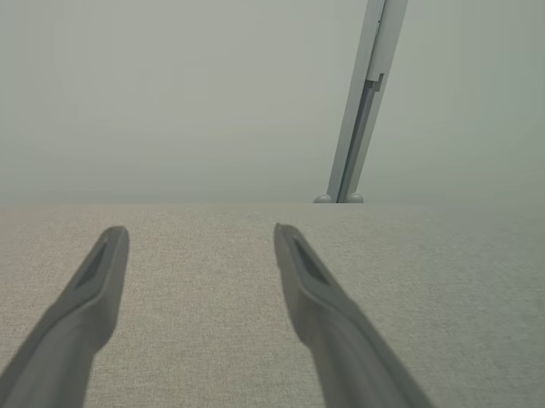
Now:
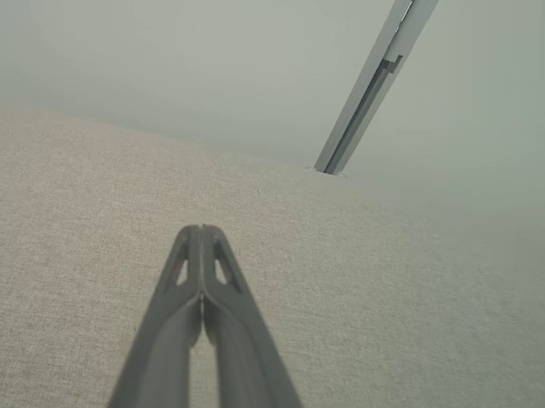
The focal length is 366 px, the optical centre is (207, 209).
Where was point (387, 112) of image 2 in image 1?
[383, 127]
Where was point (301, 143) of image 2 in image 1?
[307, 175]
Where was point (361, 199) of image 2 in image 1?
[372, 224]
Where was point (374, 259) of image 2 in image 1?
[394, 287]
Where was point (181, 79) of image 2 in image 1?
[180, 142]
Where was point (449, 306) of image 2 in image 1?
[480, 320]
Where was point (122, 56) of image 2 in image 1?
[123, 134]
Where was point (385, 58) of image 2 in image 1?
[368, 78]
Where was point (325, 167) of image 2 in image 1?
[337, 196]
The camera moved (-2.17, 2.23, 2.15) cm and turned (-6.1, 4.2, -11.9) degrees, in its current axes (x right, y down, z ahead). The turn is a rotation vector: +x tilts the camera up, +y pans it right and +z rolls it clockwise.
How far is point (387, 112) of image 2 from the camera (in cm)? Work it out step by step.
Same point in image 1: (383, 127)
Lens distortion: small
Corrected for the turn = (383, 127) rotated by (6.1, -4.2, 11.9) degrees = (372, 124)
Shift in x = 372 - 387 = -15 px
Pixels from centre = 372 - 207 = 165 px
Depth = (focal length * move right - pixels from centre * move ahead) / shift = (366 * (-2.17) - 165 * 2.15) / (-15) = (-794.22 - 354.75) / (-15) = -1148.97 / (-15) = 76.6 cm
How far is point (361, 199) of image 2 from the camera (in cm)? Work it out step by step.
Same point in image 1: (372, 224)
Lens distortion: small
Corrected for the turn = (372, 224) rotated by (6.1, -4.2, 11.9) degrees = (338, 215)
Shift in x = 338 - 361 = -23 px
Pixels from centre = 338 - 207 = 131 px
Depth = (focal length * move right - pixels from centre * move ahead) / shift = (366 * (-2.17) - 131 * 2.15) / (-23) = (-794.22 - 281.65) / (-23) = -1075.87 / (-23) = 46.8 cm
